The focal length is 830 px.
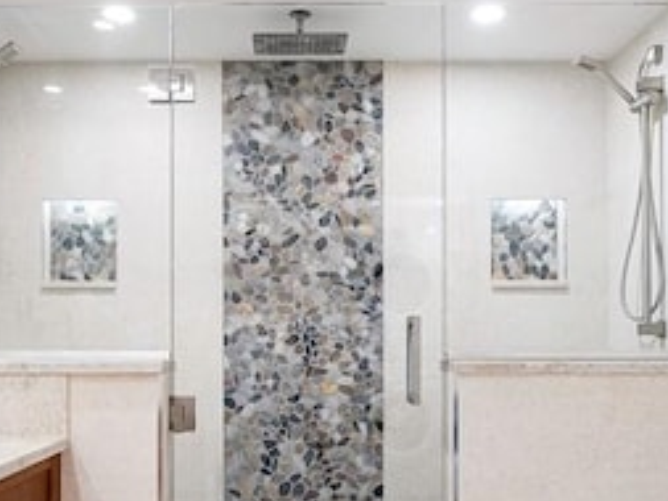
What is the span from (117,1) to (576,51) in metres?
1.37

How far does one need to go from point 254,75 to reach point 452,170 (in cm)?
65

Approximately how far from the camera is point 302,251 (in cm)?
250

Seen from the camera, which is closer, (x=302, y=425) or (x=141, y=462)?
(x=141, y=462)

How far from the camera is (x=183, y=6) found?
2382 millimetres

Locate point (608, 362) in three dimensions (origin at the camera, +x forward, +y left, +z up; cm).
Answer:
(214, -70, -29)

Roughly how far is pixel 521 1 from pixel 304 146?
2.48 ft

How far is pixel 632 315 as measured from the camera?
7.70ft

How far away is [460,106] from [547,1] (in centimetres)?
44

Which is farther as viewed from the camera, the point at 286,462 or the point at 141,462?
the point at 286,462

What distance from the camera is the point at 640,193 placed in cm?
243

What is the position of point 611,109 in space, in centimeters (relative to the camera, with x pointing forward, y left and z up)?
(247, -79, 39)

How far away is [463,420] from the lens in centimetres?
211

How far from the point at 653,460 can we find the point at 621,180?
80cm

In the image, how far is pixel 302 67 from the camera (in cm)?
259

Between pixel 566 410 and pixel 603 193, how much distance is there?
0.68 meters

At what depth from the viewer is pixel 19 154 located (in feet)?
7.75

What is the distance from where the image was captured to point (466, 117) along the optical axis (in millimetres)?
2483

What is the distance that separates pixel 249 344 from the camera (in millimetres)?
2459

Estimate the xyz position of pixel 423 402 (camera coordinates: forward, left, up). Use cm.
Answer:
(237, -26, -44)
